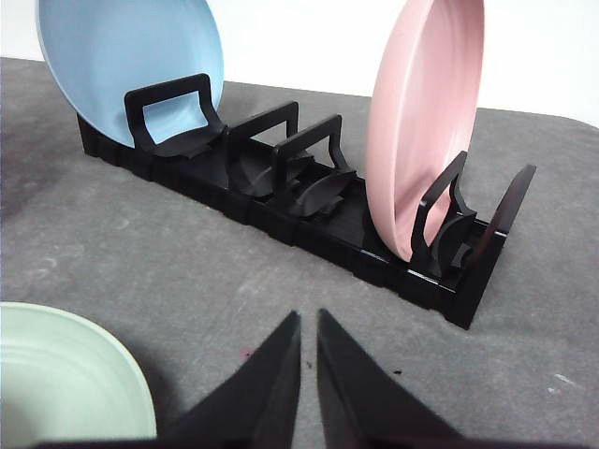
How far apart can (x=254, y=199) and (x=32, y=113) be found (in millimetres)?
340

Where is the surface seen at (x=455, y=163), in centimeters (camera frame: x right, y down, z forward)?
(11.2, -4.6, 32.2)

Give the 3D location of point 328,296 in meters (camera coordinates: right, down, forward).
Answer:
(0.015, 0.051, 0.298)

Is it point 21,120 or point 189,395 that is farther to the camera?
point 21,120

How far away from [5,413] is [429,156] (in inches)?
13.13

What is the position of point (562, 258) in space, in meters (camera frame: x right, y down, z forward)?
(0.216, 0.030, 0.361)

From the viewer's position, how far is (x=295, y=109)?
40.4 cm

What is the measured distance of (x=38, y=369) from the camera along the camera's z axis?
219 mm

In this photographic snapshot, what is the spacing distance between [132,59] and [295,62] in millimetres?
305

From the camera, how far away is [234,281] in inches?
11.87

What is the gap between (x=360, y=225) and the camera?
14.50 inches

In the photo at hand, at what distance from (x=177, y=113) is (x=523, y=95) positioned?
20.50 inches

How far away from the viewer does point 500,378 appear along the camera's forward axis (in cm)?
25.3

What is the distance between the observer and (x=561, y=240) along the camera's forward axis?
383mm

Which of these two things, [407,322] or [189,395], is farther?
[407,322]

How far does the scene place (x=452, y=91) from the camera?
354mm

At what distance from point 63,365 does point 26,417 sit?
0.093 ft

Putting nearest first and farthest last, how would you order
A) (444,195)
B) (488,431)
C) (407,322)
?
(488,431), (407,322), (444,195)

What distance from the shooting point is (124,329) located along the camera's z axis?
0.844 ft

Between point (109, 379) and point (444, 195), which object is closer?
point (109, 379)

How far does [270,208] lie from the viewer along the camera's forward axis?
1.112 feet

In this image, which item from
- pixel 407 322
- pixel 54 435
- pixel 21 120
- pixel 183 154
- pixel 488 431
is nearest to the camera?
pixel 54 435

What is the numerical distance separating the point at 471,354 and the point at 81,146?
0.417 meters
